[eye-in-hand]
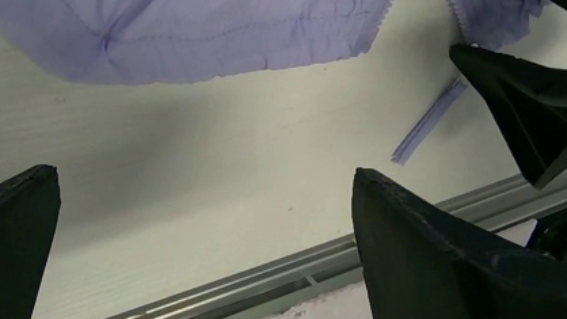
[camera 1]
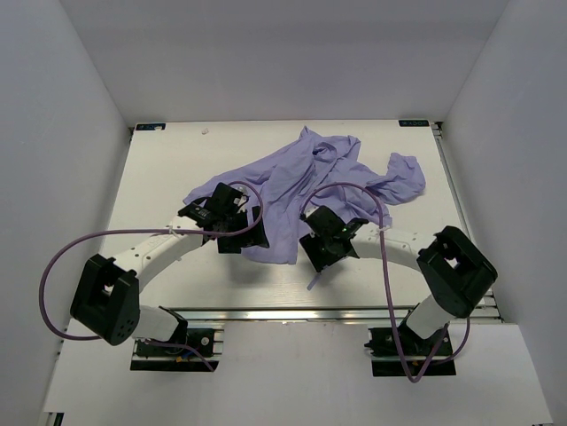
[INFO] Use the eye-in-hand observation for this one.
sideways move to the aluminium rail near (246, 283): Right 1.9 cm.
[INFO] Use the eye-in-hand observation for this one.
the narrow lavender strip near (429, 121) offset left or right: Right 12.1 cm.
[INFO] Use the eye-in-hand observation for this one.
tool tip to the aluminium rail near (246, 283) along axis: 3.9 cm.
